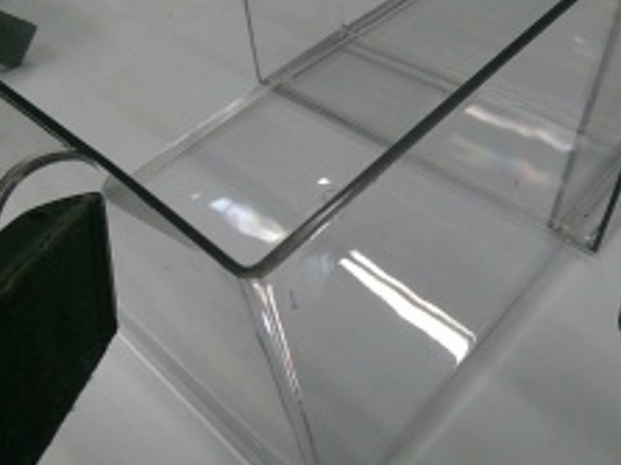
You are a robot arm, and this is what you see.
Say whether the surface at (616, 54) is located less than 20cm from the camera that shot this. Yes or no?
yes

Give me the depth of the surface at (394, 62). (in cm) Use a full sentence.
The surface at (394, 62) sits 26.7cm from the camera.

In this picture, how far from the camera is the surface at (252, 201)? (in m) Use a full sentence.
The depth of the surface at (252, 201) is 0.220m.

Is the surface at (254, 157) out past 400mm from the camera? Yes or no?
no

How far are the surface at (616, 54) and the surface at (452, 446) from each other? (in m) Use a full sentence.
The vector from the surface at (616, 54) to the surface at (452, 446) has a length of 0.101m.

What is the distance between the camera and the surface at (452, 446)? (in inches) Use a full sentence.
The distance between the lens and the surface at (452, 446) is 6.1in.

